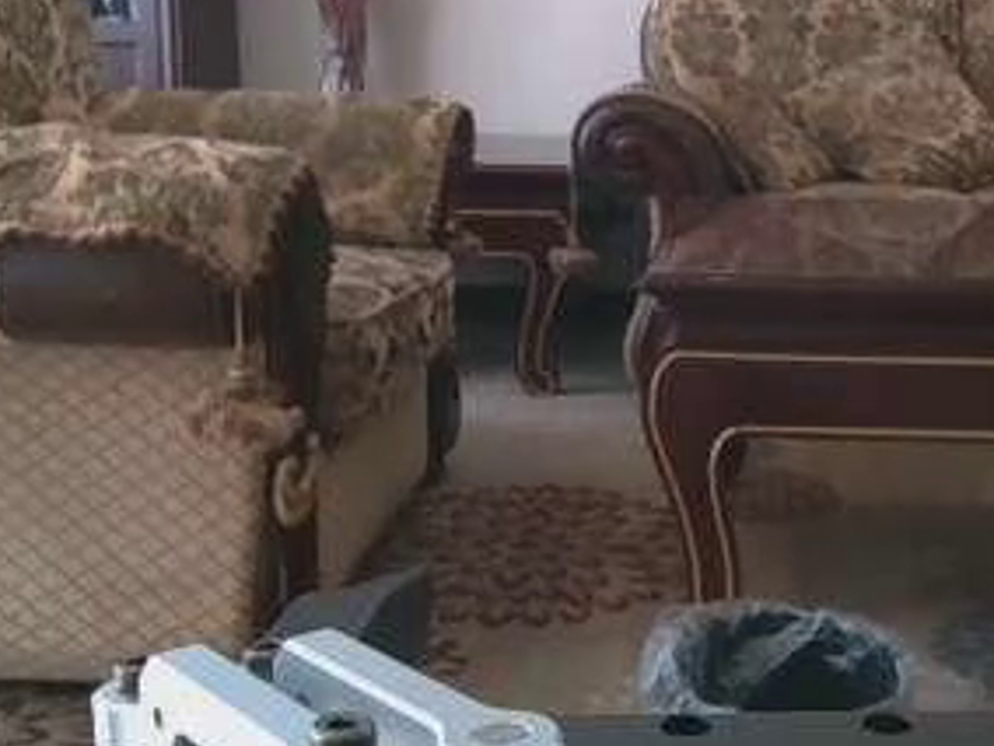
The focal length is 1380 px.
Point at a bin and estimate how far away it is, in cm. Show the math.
Location: (775, 653)
Endpoints: (642, 656), (908, 656)
Apparent size = 908 - 642 = 266 px
True size ≈ 23.6 cm
Distance = focal length × true size / apparent size = 1380 × 23.6 / 266 = 122.4 cm
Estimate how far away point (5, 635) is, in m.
1.52
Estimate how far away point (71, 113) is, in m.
1.99
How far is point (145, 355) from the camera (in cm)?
148.3
